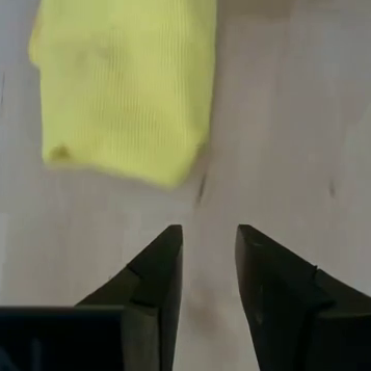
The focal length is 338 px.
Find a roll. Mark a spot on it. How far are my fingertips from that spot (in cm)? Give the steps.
Where the fingertips would meet: at (207, 246), depth ≈ 11.0 cm
Roll: at (125, 86), depth ≈ 20.4 cm
Ahead = object depth - fingertip depth = 20.4 - 11.0 = 9.4 cm
Right of the fingertips ≈ -4.1 cm
Down from the fingertips ≈ -8.1 cm
Distance = √(ahead² + right² + down²) = √(9.4² + (-4.1)² + (-8.1)²) = 13.1 cm
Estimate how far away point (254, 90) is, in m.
0.234
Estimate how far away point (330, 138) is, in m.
0.227
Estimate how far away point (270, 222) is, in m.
0.233
